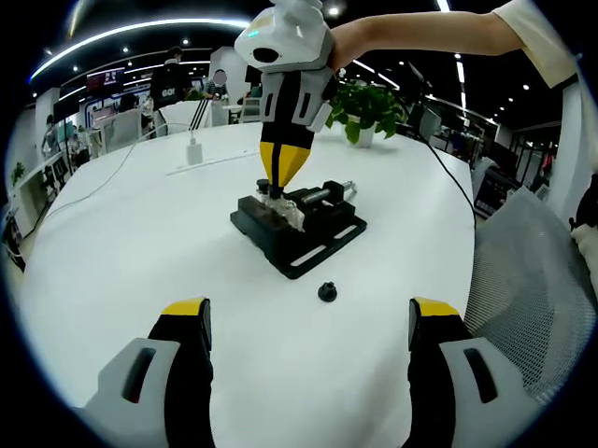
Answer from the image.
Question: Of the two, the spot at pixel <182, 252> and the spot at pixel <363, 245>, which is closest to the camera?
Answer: the spot at pixel <182, 252>

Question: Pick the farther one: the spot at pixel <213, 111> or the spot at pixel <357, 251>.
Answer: the spot at pixel <213, 111>

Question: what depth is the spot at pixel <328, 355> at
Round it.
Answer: 13 cm

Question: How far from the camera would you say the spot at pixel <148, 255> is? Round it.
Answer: 18 cm

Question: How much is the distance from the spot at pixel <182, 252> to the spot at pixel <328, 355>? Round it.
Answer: 19 cm

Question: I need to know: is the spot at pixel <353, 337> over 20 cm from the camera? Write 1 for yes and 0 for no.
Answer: 0

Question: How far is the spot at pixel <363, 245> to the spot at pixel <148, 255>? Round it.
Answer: 28 cm

